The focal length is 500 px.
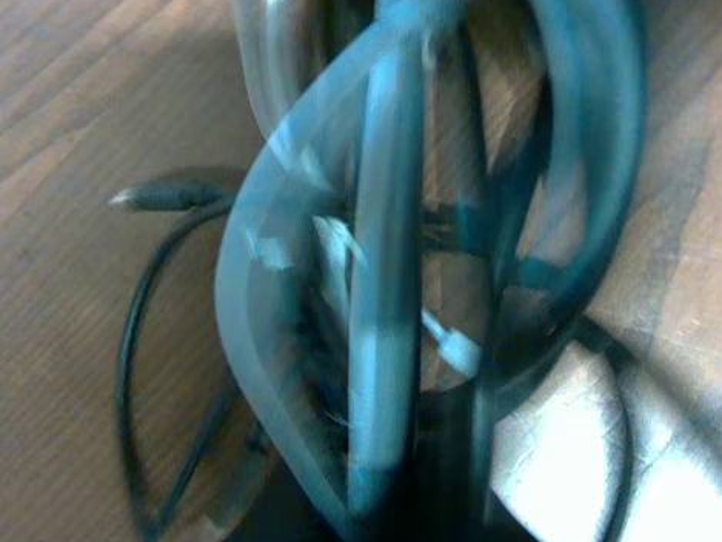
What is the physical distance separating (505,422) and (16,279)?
18.7cm

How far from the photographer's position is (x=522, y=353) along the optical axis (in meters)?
0.164

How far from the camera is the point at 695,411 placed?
0.155 metres

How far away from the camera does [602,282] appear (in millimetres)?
165

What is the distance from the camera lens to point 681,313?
0.527ft

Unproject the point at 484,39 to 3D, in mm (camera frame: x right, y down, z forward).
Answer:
(46, -86, 183)

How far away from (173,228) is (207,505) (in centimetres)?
9.9

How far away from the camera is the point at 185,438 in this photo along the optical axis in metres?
0.174

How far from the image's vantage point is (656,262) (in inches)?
6.46

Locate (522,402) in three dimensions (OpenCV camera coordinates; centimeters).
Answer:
(5.3, 4.3, 16.2)

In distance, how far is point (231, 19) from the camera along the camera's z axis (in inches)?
7.84

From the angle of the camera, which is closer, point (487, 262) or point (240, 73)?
point (487, 262)

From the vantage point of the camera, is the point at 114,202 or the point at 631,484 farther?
the point at 114,202

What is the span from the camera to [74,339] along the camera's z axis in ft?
0.607

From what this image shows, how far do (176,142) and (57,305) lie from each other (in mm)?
76

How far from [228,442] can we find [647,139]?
17.9cm

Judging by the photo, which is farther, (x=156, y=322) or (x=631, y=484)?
(x=156, y=322)

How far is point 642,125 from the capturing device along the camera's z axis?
0.172 metres

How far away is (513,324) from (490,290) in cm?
1.4

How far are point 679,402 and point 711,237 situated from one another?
56 millimetres

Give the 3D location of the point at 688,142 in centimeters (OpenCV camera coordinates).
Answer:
(11.4, -4.5, 16.9)
